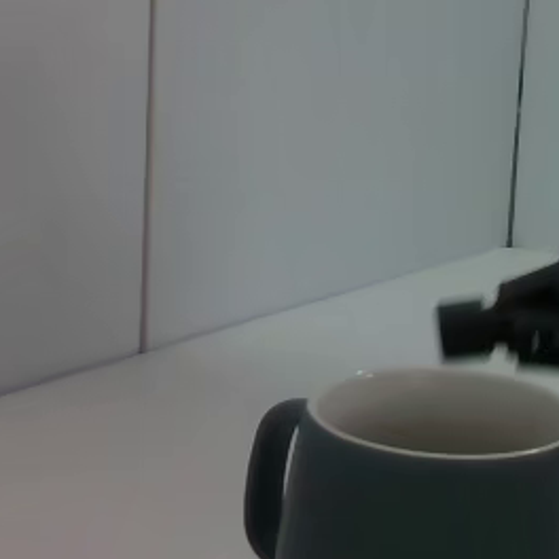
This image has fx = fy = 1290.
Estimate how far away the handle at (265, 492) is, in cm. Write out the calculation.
Physical size ≈ 4.9 cm
Edges: (254, 550), (284, 402)
Size in the image = sqrt((284 - 254)^2 + (550 - 402)^2) = 151 px
Distance from the camera = focal length * physical size / size in the image = 1290 * 4.9 / 151 = 41.9 cm
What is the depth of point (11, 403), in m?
0.603
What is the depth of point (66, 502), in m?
0.496
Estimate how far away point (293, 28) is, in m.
0.740
